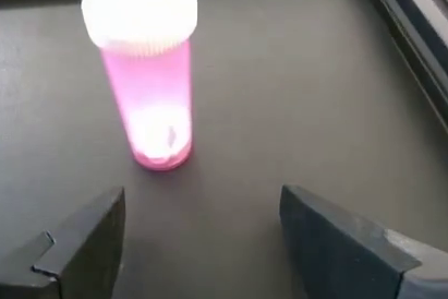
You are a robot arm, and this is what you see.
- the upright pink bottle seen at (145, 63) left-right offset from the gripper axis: Left 1.8 centimeters
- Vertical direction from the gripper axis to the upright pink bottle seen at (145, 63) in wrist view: Up
